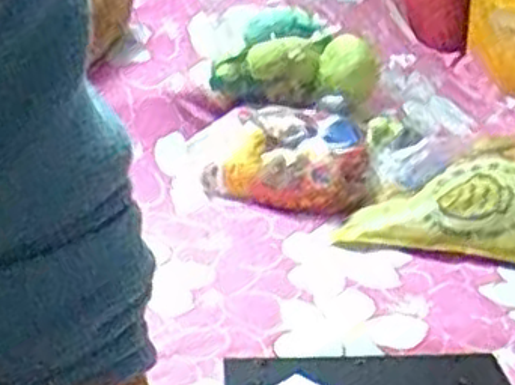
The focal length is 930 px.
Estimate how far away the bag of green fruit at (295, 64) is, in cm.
180.2
